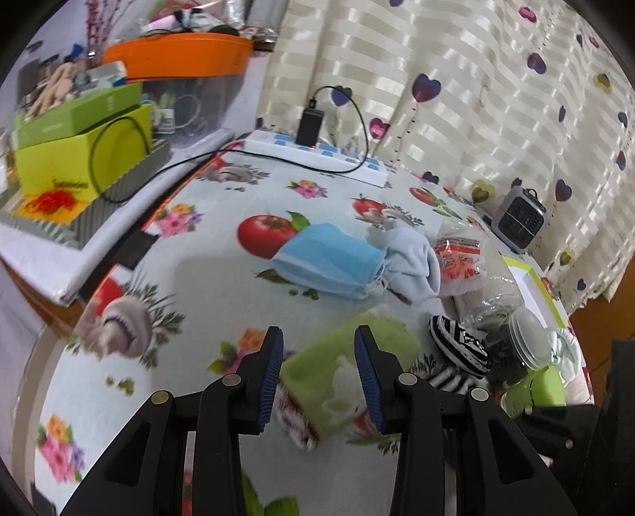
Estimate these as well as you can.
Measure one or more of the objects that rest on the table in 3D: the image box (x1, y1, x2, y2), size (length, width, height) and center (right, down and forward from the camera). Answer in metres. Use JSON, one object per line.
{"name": "blue face mask", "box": [272, 223, 385, 299], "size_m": [0.092, 0.054, 0.039], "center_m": [0.014, 0.005, 0.214]}

